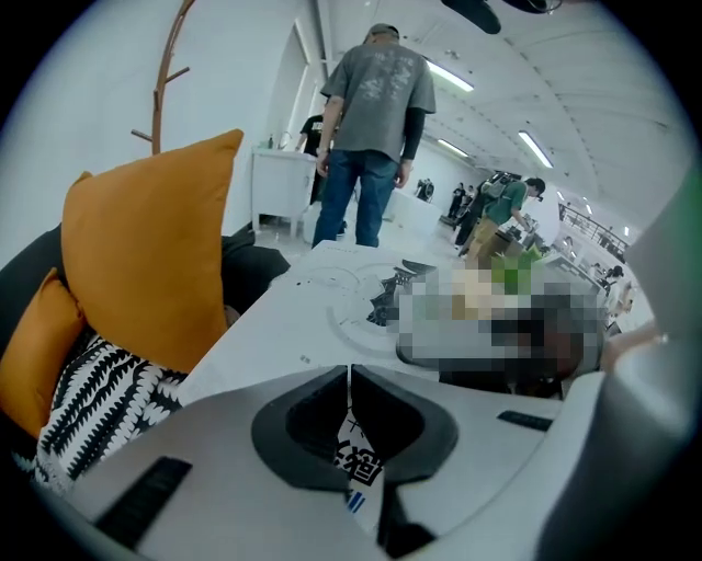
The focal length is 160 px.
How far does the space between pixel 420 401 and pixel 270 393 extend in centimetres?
6.7

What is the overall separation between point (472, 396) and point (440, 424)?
2.7 centimetres

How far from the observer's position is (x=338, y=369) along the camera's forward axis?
96mm

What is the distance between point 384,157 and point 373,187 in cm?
18.4

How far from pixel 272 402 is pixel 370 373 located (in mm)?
55

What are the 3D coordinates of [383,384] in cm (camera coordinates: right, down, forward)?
(1.7, 5.4, 7.7)

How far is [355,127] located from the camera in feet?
2.392

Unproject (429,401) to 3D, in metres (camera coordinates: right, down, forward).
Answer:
(0.034, 0.052, 0.058)

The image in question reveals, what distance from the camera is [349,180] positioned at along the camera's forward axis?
0.913 meters

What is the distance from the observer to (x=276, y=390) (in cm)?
6.7

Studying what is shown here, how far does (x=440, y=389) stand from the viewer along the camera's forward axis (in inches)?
2.57

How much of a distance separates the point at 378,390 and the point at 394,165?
3.452ft

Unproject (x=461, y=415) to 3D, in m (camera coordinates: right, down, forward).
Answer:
(0.041, 0.051, 0.045)

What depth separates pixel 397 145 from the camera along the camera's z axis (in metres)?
0.749

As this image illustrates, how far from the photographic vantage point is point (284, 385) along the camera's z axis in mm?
72

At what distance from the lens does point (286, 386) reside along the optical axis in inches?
2.81

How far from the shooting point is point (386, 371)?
0.092 m
